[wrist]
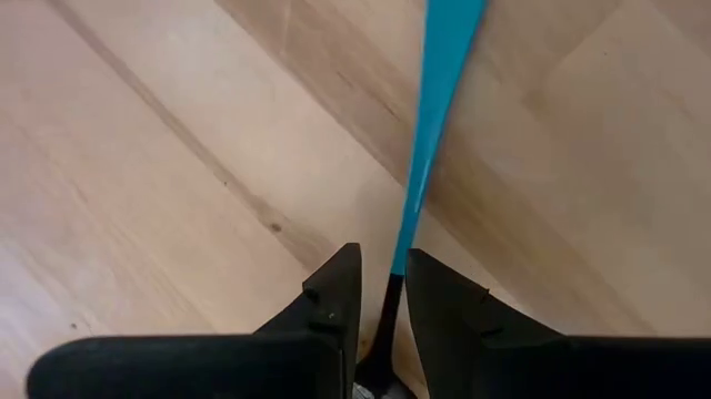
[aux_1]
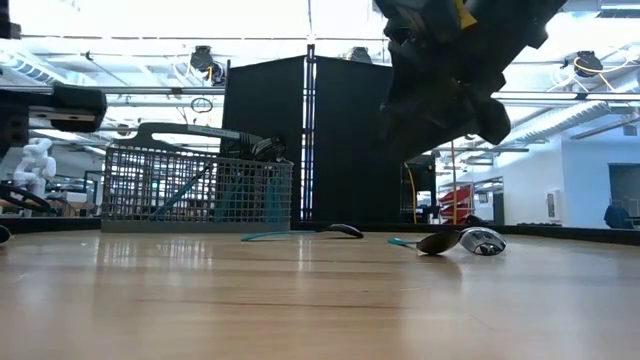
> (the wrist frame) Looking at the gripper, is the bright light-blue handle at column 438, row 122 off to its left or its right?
right
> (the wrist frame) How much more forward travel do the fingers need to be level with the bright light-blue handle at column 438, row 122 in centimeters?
approx. 2.3 cm
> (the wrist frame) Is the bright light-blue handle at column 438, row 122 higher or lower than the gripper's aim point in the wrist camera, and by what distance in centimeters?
4.0 cm up
